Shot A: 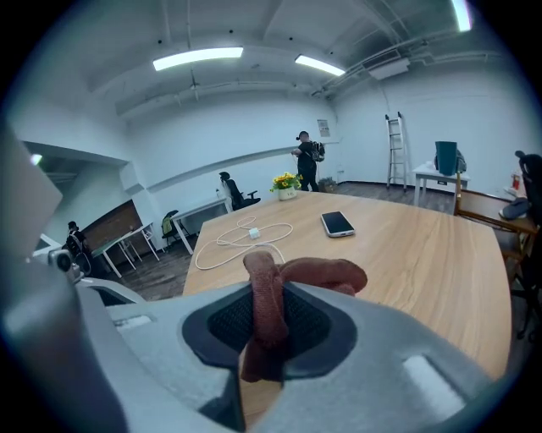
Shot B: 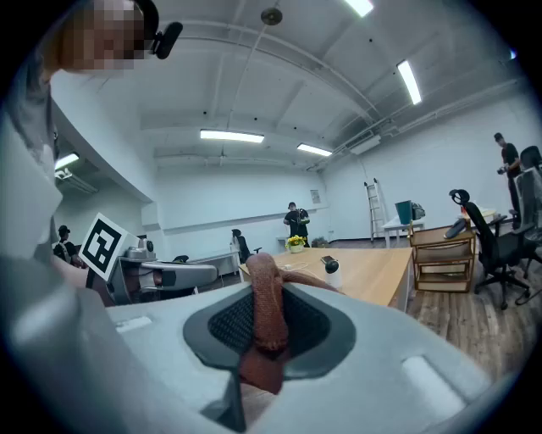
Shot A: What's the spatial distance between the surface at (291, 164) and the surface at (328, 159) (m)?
1.35 metres
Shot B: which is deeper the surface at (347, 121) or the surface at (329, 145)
the surface at (329, 145)
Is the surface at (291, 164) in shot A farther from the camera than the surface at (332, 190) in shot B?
nope
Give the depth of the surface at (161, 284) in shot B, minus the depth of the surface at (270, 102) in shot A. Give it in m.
-2.39 metres
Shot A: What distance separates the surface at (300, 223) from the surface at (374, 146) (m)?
3.96 metres
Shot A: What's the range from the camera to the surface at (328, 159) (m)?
3.59 metres
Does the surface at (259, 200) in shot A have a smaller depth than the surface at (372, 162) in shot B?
yep
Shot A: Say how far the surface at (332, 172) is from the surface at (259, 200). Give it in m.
2.71 metres
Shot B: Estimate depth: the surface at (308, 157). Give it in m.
4.18 metres
